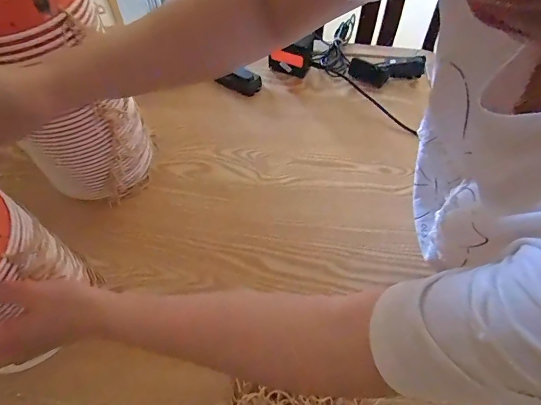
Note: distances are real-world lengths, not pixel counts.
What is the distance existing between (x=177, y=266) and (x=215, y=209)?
0.350 feet

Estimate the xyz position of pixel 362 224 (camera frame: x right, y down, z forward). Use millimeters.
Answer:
(143, 33, 566)

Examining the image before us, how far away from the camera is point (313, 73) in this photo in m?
0.722

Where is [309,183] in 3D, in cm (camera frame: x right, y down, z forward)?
(6.4, -3.2, 60.1)

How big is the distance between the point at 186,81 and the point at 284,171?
289 millimetres

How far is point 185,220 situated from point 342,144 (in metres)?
0.297

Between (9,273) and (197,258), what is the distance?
23.7cm

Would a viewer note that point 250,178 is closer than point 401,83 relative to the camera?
Yes

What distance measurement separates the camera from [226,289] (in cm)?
50.2

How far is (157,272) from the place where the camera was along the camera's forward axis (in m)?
0.515

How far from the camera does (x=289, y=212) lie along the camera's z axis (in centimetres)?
57.2

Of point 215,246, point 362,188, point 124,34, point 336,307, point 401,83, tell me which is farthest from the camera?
point 401,83

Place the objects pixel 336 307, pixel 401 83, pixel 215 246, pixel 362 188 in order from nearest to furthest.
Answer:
1. pixel 336 307
2. pixel 215 246
3. pixel 362 188
4. pixel 401 83

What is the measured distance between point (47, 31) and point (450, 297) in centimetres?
41.8

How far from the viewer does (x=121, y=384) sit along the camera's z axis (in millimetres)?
437

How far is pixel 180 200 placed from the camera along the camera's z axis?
57.9 cm

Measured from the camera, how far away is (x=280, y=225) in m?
0.558

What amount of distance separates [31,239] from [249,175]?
0.329 metres

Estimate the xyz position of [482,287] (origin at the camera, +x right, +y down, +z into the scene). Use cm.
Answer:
(12.4, 5.0, 21.3)

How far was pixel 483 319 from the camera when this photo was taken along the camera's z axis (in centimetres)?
20.2

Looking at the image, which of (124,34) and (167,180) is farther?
(167,180)

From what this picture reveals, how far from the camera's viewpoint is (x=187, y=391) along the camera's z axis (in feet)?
1.421
